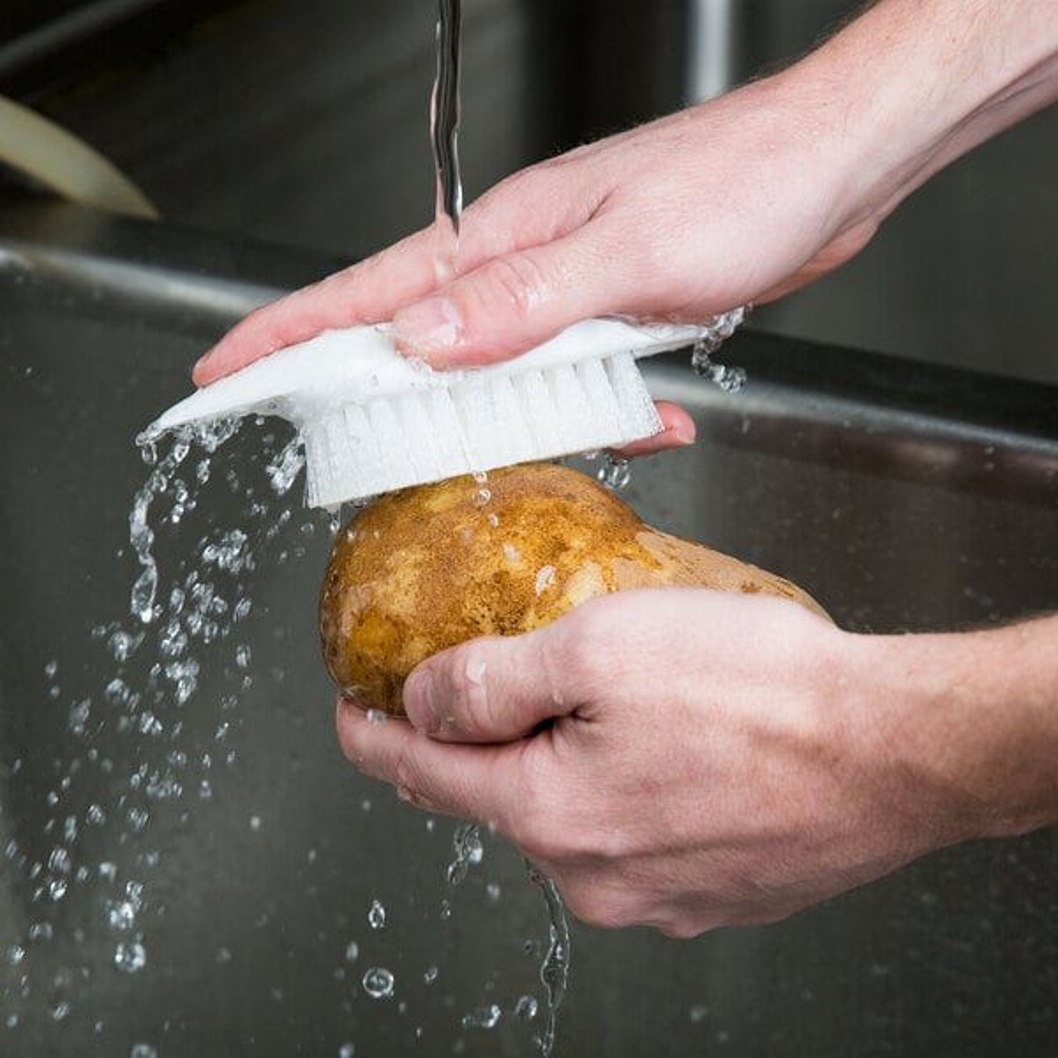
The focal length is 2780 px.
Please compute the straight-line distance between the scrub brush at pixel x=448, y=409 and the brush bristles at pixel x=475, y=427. Roughly 9 mm in a straight line.
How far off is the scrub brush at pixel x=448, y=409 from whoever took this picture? Roughly 702 mm from the viewpoint.
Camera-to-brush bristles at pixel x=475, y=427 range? It's 706 mm away.
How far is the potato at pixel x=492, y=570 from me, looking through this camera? About 686 mm from the camera.
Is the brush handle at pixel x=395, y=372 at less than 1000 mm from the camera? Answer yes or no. Yes
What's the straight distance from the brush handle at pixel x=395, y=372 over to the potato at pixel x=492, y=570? Around 55 mm, point to point.
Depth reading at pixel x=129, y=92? 1025 mm.
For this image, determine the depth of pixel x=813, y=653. Somewhere near 664 mm.
